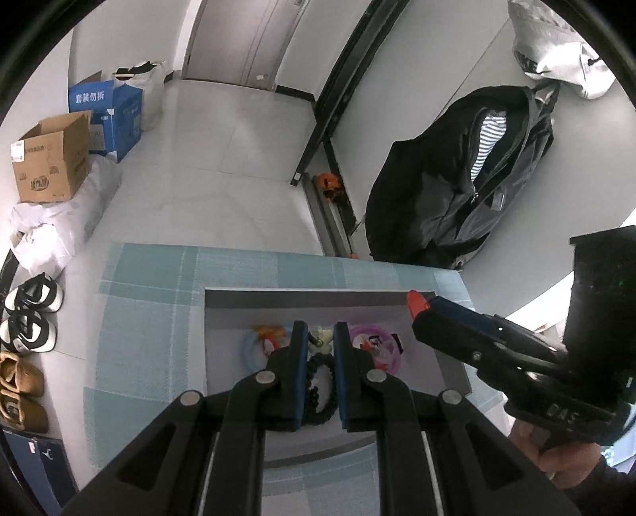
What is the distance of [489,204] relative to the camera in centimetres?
31.3

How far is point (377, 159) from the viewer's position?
864 millimetres

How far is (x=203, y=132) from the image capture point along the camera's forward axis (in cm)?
101.3

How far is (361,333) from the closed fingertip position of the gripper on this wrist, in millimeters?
85

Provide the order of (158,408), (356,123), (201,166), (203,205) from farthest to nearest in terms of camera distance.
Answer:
(356,123) > (201,166) > (203,205) > (158,408)

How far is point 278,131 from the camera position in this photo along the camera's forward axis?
1271mm

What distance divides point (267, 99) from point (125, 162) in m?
1.311

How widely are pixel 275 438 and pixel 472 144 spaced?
1.165 feet

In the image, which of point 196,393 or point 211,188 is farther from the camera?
point 211,188

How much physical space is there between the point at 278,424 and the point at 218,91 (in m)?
2.086

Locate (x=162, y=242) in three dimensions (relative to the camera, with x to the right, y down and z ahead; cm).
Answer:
(-47.0, -8.4, 62.3)

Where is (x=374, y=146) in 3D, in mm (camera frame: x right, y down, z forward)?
(225, -502, 883)

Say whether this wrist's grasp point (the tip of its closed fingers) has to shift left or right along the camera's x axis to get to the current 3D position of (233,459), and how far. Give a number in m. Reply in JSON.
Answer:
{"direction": "left", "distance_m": 0.020}

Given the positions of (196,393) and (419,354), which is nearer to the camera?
(196,393)

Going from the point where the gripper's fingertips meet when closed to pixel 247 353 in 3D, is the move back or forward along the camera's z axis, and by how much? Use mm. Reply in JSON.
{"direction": "forward", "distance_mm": 30}

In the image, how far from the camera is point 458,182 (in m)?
0.291

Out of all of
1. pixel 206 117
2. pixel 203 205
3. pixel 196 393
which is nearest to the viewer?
pixel 196 393

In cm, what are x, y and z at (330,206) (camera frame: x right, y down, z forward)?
(4.7, -26.5, 98.1)

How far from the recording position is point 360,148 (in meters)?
0.986

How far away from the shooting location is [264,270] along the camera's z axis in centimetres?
21.4

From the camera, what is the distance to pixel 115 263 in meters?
0.153

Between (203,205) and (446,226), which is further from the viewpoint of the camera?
(203,205)

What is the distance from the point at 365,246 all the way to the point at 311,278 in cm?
66.8

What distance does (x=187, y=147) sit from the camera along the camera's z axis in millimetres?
902

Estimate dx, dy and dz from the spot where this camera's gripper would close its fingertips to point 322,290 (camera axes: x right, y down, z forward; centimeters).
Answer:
(0.2, -2.2, 1.9)

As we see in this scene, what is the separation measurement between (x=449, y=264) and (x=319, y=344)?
1.106ft

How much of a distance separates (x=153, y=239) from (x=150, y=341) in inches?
24.60
